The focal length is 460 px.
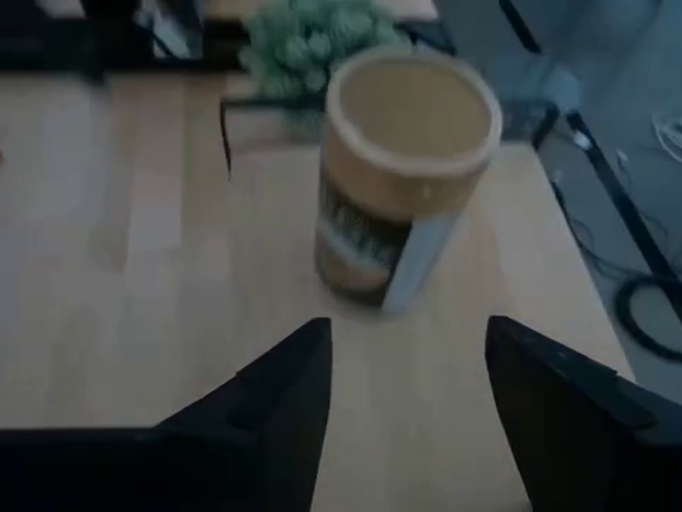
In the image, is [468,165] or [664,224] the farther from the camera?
[664,224]

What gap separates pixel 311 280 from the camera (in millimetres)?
252

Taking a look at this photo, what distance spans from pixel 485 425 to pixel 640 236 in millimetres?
1489

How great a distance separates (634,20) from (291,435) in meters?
2.714

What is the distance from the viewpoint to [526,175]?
1.008 ft

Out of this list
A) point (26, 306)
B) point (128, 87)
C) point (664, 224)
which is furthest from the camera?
point (664, 224)

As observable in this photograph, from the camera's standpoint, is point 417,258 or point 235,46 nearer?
point 417,258

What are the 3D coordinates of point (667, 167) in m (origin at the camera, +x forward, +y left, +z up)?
(1.592, -1.175, 0.320)

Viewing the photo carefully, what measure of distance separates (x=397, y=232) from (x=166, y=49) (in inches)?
17.83

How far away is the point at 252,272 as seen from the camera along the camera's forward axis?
0.251m

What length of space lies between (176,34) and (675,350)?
1.394m

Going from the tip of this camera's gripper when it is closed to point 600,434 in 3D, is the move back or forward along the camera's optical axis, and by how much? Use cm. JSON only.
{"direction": "back", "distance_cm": 4.7}

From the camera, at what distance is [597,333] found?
0.816ft

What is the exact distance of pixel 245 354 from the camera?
228 mm

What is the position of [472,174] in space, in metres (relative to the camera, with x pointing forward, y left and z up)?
(0.149, -0.043, 0.027)

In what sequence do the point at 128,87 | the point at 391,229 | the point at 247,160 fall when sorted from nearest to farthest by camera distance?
the point at 391,229
the point at 247,160
the point at 128,87

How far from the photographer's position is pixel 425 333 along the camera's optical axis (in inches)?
9.49

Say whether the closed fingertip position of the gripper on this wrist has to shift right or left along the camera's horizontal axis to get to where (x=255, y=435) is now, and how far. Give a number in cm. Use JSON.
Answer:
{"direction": "left", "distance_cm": 2.7}

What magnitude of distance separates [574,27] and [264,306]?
232.9 cm

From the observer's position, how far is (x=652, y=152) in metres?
1.625

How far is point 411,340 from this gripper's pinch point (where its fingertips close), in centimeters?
13.4

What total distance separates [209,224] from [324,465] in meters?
0.281

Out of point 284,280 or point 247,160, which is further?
point 247,160

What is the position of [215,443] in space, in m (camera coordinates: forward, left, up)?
(0.045, 0.012, -0.018)

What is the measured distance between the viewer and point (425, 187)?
0.147 m

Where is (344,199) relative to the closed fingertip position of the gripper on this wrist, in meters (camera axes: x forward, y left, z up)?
(0.058, 0.015, 0.039)

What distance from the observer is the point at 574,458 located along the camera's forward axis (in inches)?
2.64
